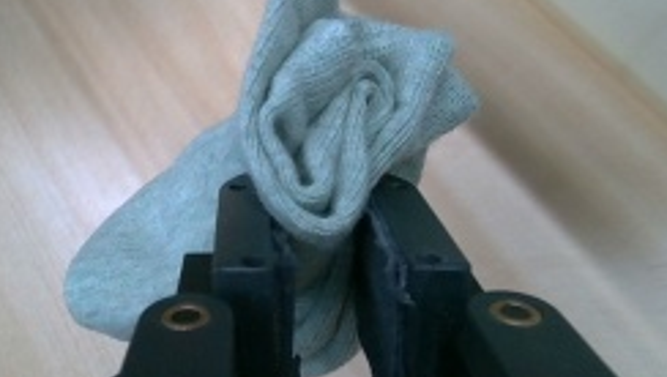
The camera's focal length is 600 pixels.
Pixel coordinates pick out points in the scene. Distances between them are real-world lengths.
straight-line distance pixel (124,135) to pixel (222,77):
4.0 centimetres
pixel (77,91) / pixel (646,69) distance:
18.1 centimetres
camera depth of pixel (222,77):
20.0 centimetres
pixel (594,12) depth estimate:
16.8 centimetres
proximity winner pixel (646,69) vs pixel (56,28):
pixel (646,69)
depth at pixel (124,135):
20.1 centimetres
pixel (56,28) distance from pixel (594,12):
18.2 centimetres
